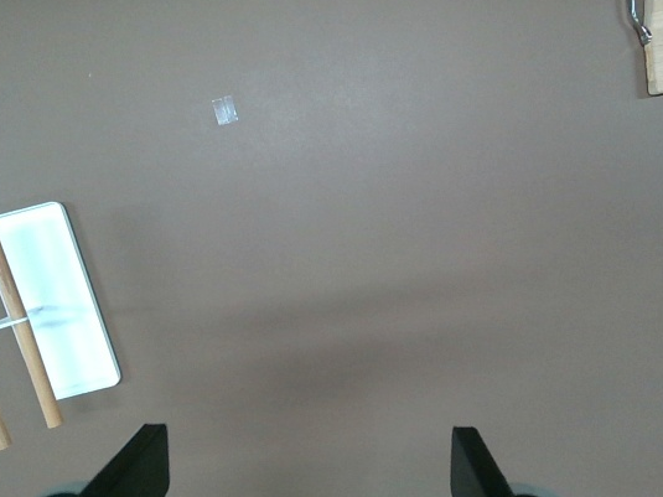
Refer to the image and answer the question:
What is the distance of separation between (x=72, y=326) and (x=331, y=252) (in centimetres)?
33.8

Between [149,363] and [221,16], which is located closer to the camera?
[221,16]

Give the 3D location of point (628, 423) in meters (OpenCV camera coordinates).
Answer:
(0.400, 0.235, 0.629)

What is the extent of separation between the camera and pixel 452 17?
0.57 m

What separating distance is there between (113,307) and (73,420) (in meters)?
0.16

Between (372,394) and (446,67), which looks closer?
(446,67)

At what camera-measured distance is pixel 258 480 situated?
2.091ft

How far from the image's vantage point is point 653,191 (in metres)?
0.59

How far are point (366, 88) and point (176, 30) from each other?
0.763 feet

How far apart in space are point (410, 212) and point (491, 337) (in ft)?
0.64

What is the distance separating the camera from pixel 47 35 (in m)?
0.57

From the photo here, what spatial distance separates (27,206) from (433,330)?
0.53 meters

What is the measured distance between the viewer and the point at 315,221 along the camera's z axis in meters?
0.59

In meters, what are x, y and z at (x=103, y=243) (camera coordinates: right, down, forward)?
(-0.282, -0.006, 0.598)

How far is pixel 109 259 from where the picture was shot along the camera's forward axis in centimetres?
60.0

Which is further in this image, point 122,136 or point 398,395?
point 398,395

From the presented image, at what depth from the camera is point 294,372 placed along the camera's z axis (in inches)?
24.36

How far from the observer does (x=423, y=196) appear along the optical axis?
0.59 metres

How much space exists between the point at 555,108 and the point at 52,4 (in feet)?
1.99

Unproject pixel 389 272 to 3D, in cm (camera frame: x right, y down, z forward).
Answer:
(7.3, 3.0, 60.3)

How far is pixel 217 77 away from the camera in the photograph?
22.60 inches
